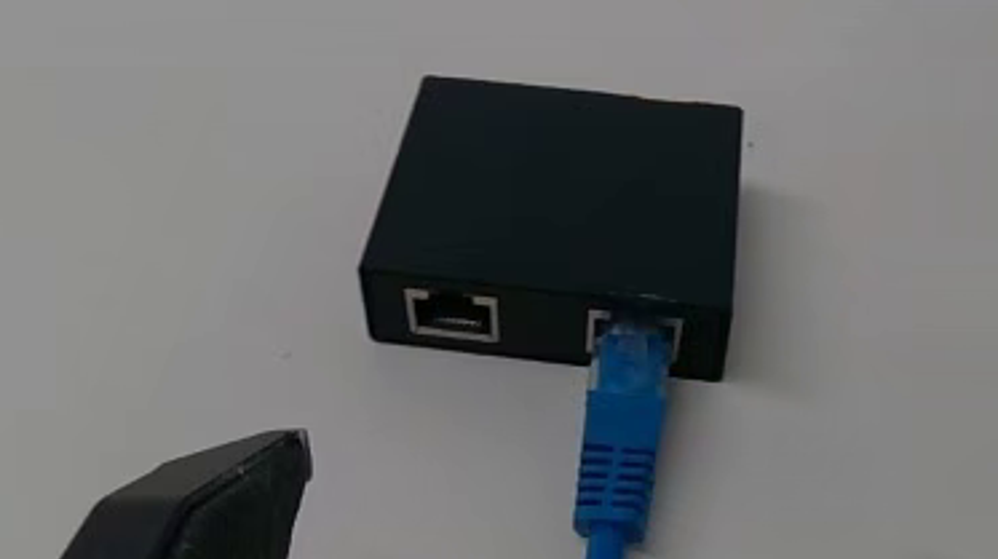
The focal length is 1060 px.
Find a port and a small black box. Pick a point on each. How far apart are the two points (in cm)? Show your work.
Port: pixel (442, 314), depth ≈ 15.5 cm
Small black box: pixel (544, 212), depth ≈ 15.6 cm
Difference in the image plane ≈ 2.1 cm
Depth difference = 15.6 − 15.5 = 0.1 cm
Distance = √(difference in the image plane² + depth difference²) = √(2.1² + 0.1²) = 2.1 cm
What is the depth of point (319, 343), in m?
0.163
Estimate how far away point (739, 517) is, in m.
0.145
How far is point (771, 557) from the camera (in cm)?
14.1
